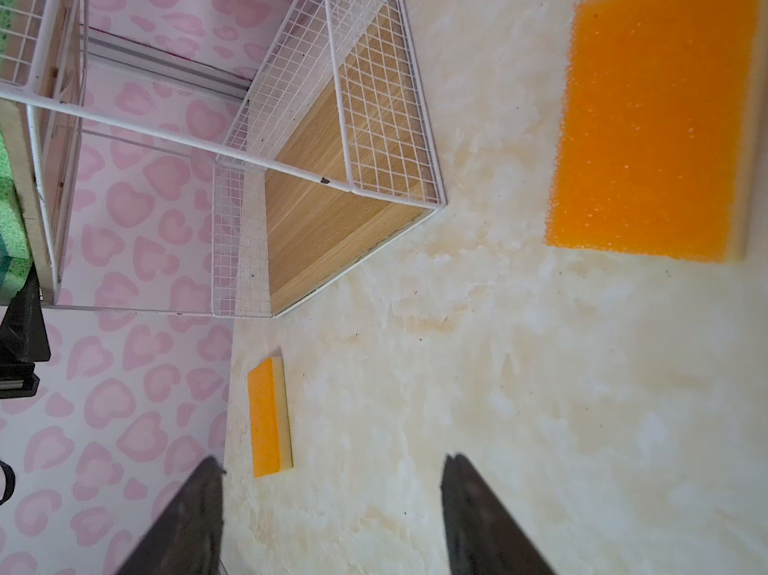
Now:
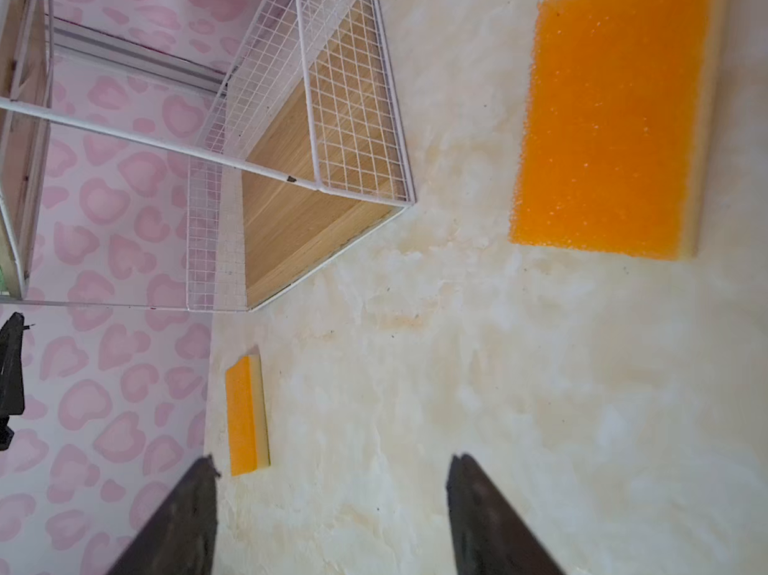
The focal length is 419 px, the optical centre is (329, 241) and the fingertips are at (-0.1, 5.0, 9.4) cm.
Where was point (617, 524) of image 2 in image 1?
[659, 533]
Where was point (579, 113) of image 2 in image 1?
[618, 114]
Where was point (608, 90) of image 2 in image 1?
[649, 91]
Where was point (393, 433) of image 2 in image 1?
[421, 437]
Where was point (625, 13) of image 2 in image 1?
[667, 13]
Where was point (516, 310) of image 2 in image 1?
[550, 313]
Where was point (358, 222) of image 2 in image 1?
[387, 225]
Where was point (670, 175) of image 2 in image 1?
[717, 176]
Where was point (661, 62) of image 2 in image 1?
[706, 62]
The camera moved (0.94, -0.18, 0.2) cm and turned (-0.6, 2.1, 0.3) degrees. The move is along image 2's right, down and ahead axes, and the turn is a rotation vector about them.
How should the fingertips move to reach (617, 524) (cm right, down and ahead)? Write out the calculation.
Same point in image 1: (659, 533)
Lens distortion: small, but non-square pixels can throw off triangulation
Estimated depth ≈ 17.7 cm
Right of the camera ≈ 12.2 cm
Down from the camera ≈ 11.3 cm
From the fingertips = (right, down, depth) - fingertips = (12.2, 11.3, 17.7) - (-0.1, 5.0, 9.4) = (12.3, 6.3, 8.3) cm
If I closed now, would that point be between the fingertips? no
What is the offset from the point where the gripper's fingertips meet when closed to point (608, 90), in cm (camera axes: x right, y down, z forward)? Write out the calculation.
Same point in image 1: (649, 91)
Lens distortion: small
With the camera's turn undone = (649, 91) rotated by (0.6, -2.1, -0.3) degrees = (626, 89)
Parallax in x = 626 - 608 = 18 px
Pixels from centre = 626 - 329 = 297 px
Depth = (focal length * move right - pixels from centre * move ahead) / parallax = (419 * 0.94 - 297 * 0.2) / 18 = (393.86 - 59.4) / 18 = 334.46 / 18 = 18.6 cm
Right of the camera ≈ 12.4 cm
Down from the camera ≈ -6.3 cm
From the fingertips = (right, down, depth) - fingertips = (12.4, -6.3, 18.6) - (-0.1, 5.0, 9.4) = (12.5, -11.3, 9.2) cm
If I closed now, would that point be between the fingertips? no
